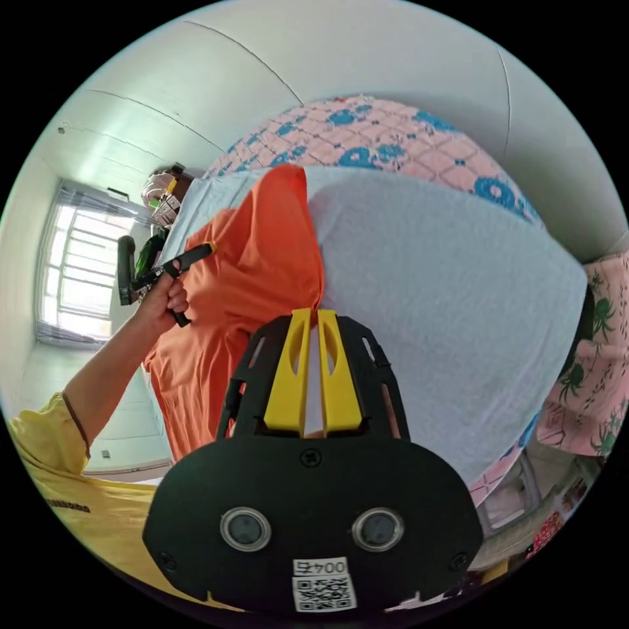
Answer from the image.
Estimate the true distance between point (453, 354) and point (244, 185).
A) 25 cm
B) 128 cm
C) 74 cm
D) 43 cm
D
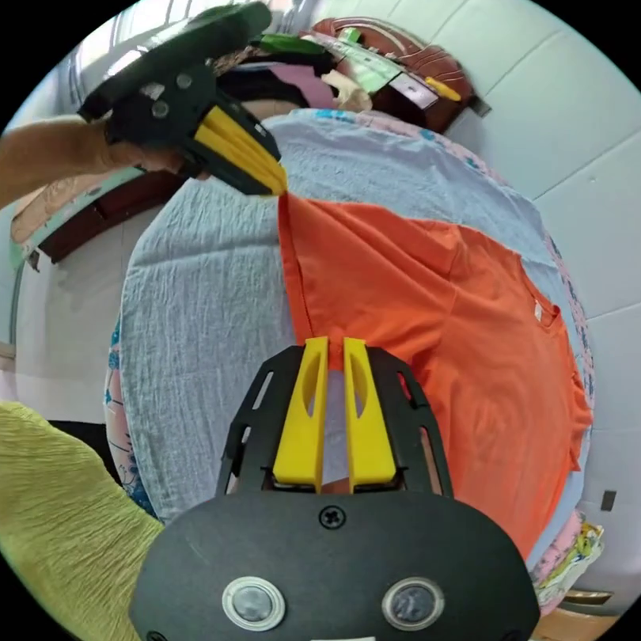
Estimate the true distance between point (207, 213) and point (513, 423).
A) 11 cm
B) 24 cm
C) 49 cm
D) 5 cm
C
